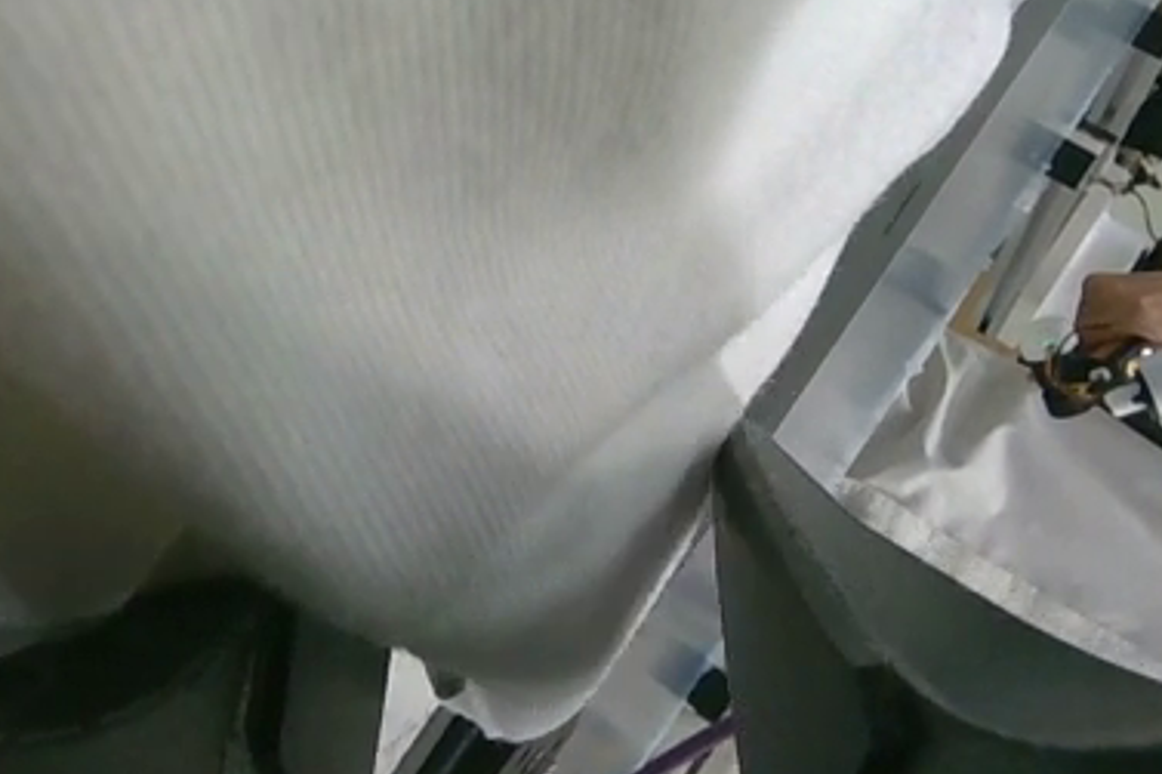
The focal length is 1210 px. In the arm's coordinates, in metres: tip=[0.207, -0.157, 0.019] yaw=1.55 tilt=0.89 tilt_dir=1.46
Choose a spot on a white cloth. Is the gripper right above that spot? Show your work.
White cloth: at (121, 205)
Spot straight below the gripper: (456, 382)
Offset right in the picture ≈ -0.036 m
Offset up in the picture ≈ 0.081 m
Picture right, in the arm's axes = (cos(yaw), sin(yaw)) = (cos(1.55), sin(1.55)) = (0.021, 1.000)
Picture up, in the arm's axes = (-sin(yaw), cos(yaw)) = (-1.000, 0.021)
Move = offset right × picture right + offset up × picture up = -0.036 × (0.021, 1.000) + 0.081 × (-1.000, 0.021) = (-0.082, -0.034) m
Goal = tip + move = (0.207, -0.157) + (-0.082, -0.034) = (0.125, -0.191) m
Distance to move = √((-0.082)² + (-0.034)²) = 0.089 m
Lined up (within 0.02 m)? 0.089 ≥ 0.02, so no
